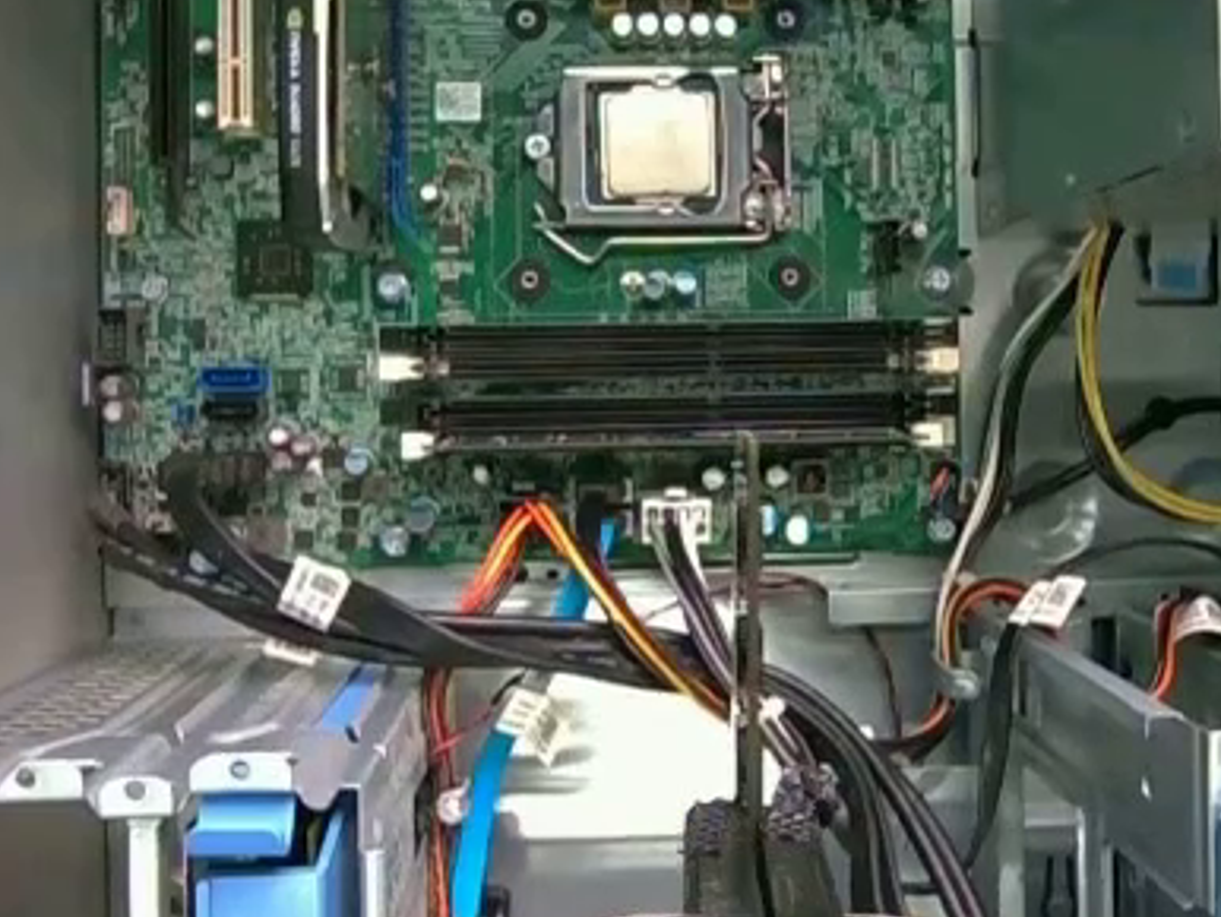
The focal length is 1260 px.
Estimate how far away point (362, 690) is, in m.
0.29
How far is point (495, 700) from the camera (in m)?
0.31
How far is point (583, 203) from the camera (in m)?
0.35
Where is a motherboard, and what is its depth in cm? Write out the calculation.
Pixel: (533, 102)
Opposite edges: (100, 97), (954, 109)
Size in the image = sqrt((954 - 100)^2 + (109 - 97)^2) = 854 px
Actual size ≈ 24.4 cm
Distance = focal length * actual size / size in the image = 1260 * 24.4 / 854 = 36.0 cm
